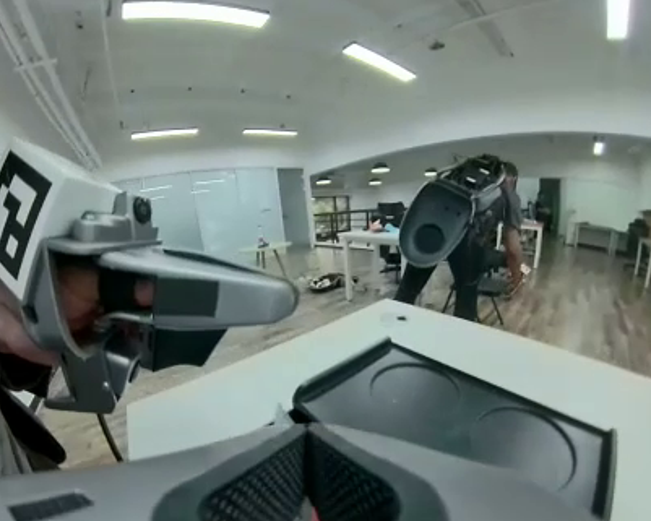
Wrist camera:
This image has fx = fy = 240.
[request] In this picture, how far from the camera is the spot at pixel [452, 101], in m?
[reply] 3.5 m
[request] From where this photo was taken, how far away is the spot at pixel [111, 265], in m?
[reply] 0.1 m
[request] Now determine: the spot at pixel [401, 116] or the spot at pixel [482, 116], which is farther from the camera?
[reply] the spot at pixel [401, 116]
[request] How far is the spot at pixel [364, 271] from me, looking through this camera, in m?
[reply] 3.8 m
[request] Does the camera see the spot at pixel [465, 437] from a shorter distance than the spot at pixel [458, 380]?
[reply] yes
